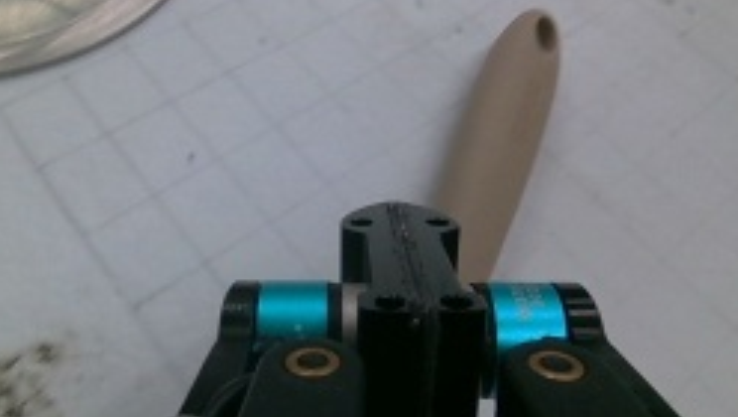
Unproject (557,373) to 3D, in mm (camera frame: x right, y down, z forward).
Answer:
(19, 17, 65)

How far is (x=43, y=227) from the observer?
0.501 ft

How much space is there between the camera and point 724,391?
160 mm

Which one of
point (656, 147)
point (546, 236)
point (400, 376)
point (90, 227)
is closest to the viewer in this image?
point (400, 376)

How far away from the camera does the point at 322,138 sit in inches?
7.11

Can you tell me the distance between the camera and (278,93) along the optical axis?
18.6cm

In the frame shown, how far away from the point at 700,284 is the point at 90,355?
154 mm

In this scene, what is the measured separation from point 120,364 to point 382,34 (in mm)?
126

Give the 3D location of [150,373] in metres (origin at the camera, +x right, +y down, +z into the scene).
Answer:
(-0.049, 0.037, 0.139)

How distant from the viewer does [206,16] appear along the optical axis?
7.79 inches

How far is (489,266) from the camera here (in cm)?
16.2

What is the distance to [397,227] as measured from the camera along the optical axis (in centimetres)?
9.0

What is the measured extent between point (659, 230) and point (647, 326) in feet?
0.099

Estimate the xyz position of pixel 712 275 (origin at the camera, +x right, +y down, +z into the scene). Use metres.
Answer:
(0.092, 0.018, 0.178)

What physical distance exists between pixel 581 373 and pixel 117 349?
109 mm

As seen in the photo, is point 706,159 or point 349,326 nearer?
point 349,326

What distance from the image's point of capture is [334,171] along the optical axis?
0.175 meters

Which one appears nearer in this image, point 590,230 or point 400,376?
point 400,376

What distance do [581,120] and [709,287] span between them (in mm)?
59

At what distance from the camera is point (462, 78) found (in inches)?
7.90

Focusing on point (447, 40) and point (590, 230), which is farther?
point (447, 40)

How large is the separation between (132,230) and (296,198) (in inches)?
1.65

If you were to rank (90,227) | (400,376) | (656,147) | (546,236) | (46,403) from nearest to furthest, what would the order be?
1. (400,376)
2. (46,403)
3. (90,227)
4. (546,236)
5. (656,147)
